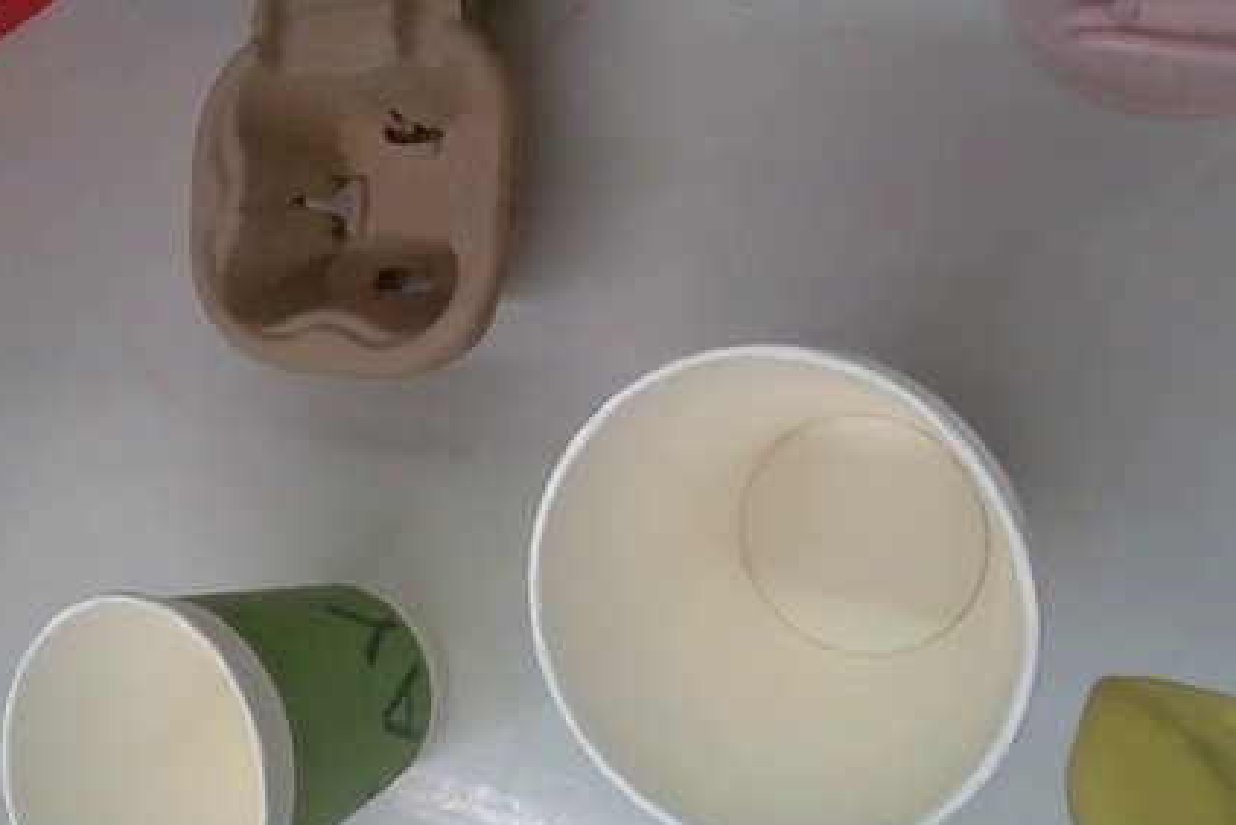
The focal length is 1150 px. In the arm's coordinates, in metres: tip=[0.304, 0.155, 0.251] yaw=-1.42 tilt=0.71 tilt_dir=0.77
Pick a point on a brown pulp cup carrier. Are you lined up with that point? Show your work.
Brown pulp cup carrier: pixel (365, 120)
Where the gripper would land if lowered vertically: (886, 528)
Gap right in the image ≈ -0.160 m
Gap up in the image ≈ 0.124 m
Image right, in the arm's axes = (cos(yaw), sin(yaw)) = (cos(-1.42), sin(-1.42)) = (0.150, -0.989)
Image up, in the arm's axes = (-sin(yaw), cos(yaw)) = (0.989, 0.150)
Move = gap right × image right + gap up × image up = -0.160 × (0.150, -0.989) + 0.124 × (0.989, 0.150) = (0.099, 0.177) m
Goal = tip + move = (0.304, 0.155) + (0.099, 0.177) = (0.403, 0.332) m
Length of the move = √(0.099² + 0.177²) = 0.203 m
Lined up (within 0.02 m)? 0.203 ≥ 0.02, so no
